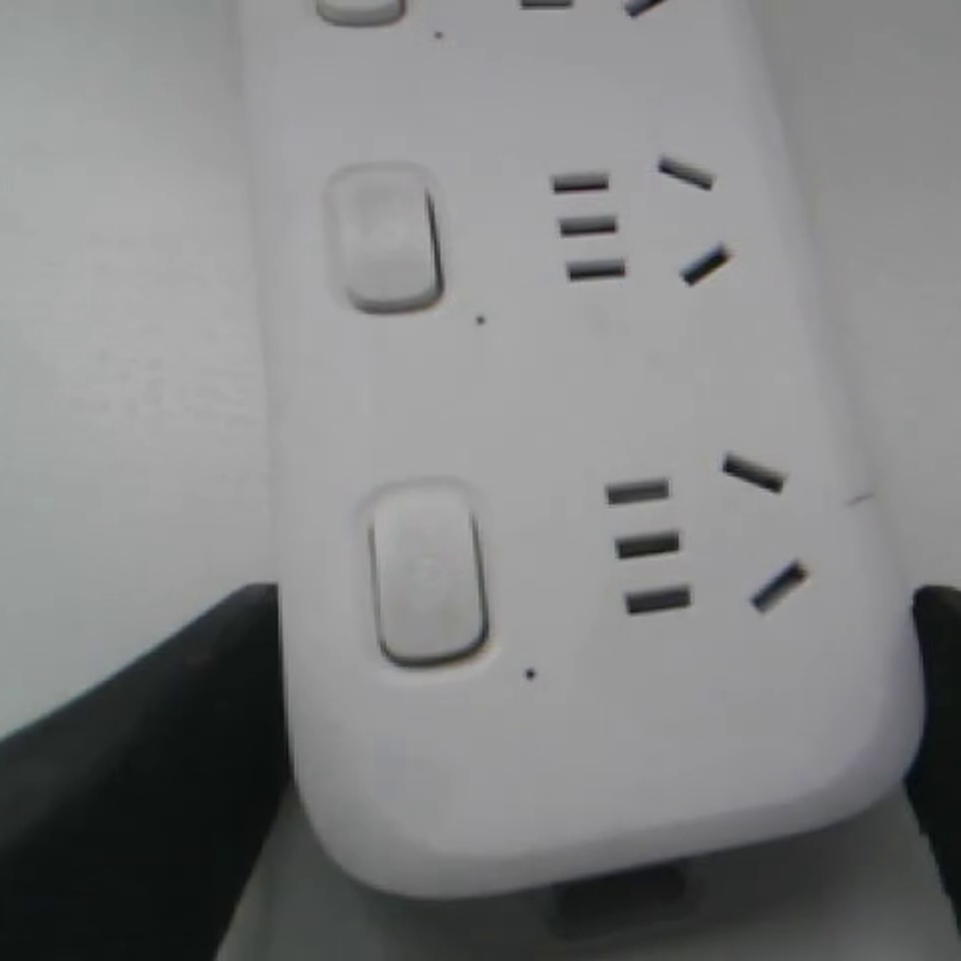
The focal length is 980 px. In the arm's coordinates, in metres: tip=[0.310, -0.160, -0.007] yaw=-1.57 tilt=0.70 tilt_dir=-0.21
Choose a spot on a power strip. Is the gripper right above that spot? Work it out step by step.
Power strip: at (595, 625)
Spot straight below the gripper: (608, 698)
Offset right in the image ≈ -0.005 m
Offset up in the image ≈ 0.006 m
Image right, in the arm's axes = (cos(yaw), sin(yaw)) = (cos(-1.57), sin(-1.57)) = (0.001, -1.000)
Image up, in the arm's axes = (-sin(yaw), cos(yaw)) = (1.000, 0.001)
Move = offset right × image right + offset up × image up = -0.005 × (0.001, -1.000) + 0.006 × (1.000, 0.001) = (0.006, 0.005) m
New position = tip + move = (0.310, -0.160) + (0.006, 0.005) = (0.316, -0.155) m
Distance to move = √(0.006² + 0.005²) = 0.008 m
Lined up (within 0.02 m)? 0.008 < 0.02, so yes
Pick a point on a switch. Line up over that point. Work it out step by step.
Switch: at (383, 211)
Spot straight below the gripper: (608, 698)
Offset right in the image ≈ -0.030 m
Offset up in the image ≈ 0.054 m
Image right, in the arm's axes = (cos(yaw), sin(yaw)) = (cos(-1.57), sin(-1.57)) = (0.001, -1.000)
Image up, in the arm's axes = (-sin(yaw), cos(yaw)) = (1.000, 0.001)
Move = offset right × image right + offset up × image up = -0.030 × (0.001, -1.000) + 0.054 × (1.000, 0.001) = (0.054, 0.030) m
New position = tip + move = (0.310, -0.160) + (0.054, 0.030) = (0.364, -0.130) m
Distance to move = √(0.054² + 0.030²) = 0.062 m
Lined up to begin with (within 0.02 m)? 0.062 ≥ 0.02, so no
